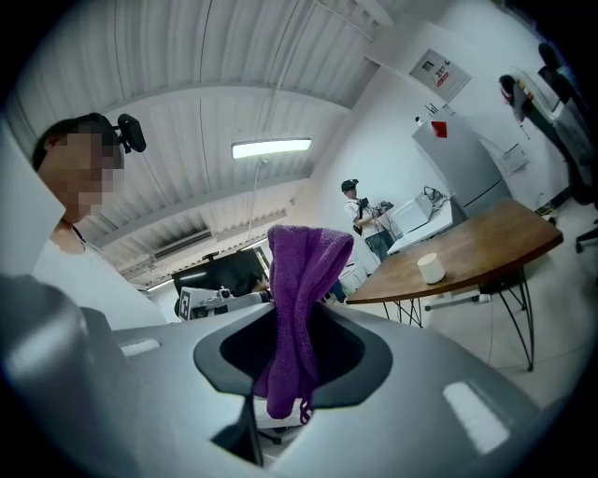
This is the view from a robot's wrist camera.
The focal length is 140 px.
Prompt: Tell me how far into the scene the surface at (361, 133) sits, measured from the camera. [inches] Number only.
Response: 78.2

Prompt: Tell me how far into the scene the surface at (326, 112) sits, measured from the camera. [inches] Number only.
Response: 76.8

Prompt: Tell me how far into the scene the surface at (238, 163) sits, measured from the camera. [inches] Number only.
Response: 84.4

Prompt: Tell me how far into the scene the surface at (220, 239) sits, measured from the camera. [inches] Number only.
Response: 149.5

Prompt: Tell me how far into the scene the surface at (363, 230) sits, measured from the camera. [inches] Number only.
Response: 80.6

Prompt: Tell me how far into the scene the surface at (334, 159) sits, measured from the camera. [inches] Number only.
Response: 103.9

